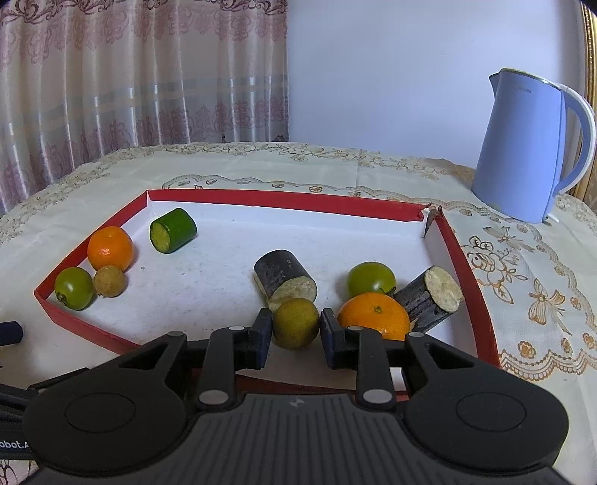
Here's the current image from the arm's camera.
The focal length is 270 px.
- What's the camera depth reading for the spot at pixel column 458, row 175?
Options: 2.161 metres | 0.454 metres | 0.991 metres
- 0.454 metres
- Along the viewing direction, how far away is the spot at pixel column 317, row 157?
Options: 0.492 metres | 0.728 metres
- 0.492 metres
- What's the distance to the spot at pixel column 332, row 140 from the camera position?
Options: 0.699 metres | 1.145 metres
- 1.145 metres
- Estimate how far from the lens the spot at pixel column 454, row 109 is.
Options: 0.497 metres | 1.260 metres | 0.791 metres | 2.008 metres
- 0.791 metres
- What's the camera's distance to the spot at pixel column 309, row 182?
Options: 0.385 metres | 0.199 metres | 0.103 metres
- 0.385 metres
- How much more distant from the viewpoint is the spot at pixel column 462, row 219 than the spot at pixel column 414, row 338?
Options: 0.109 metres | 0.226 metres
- 0.226 metres
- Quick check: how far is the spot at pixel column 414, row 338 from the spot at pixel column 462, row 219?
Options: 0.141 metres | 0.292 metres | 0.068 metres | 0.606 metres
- 0.292 metres
